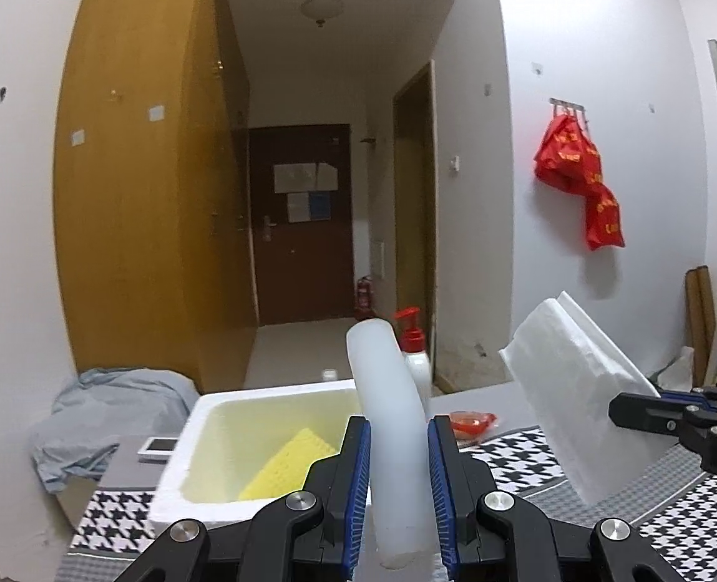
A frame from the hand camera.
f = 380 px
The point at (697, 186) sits 1.60 metres from the camera.
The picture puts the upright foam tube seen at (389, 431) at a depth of 0.12 metres.
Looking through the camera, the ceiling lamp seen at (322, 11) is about 2.13 metres away.
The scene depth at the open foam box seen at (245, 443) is 0.33 metres.
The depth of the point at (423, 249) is 2.95 metres.
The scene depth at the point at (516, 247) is 1.44 metres.
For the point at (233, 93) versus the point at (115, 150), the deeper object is the point at (233, 93).
